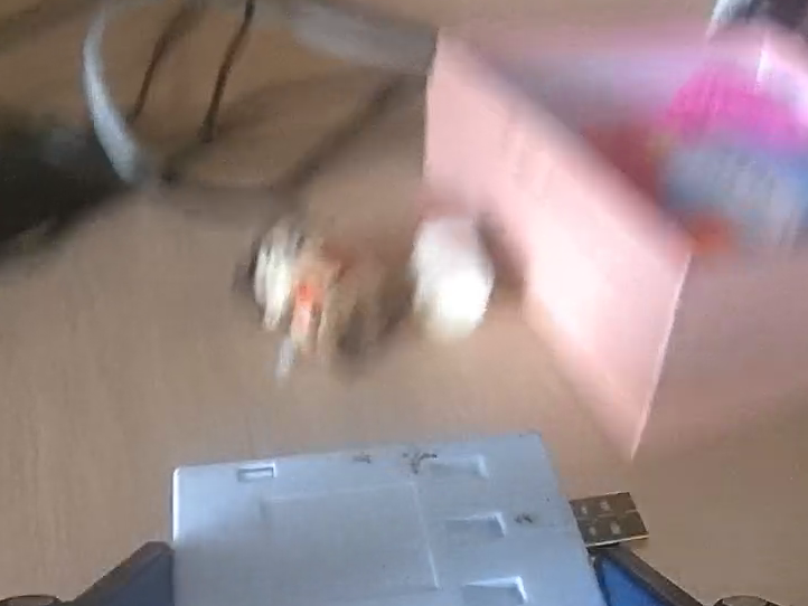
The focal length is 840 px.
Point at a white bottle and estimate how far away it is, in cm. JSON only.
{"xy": [453, 285], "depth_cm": 29.6}
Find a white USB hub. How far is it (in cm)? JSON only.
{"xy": [381, 562], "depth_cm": 13.7}
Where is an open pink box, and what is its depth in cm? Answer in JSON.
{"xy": [706, 255], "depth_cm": 21.7}
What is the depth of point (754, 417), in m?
0.27
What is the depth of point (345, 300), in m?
0.28
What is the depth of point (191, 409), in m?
0.27
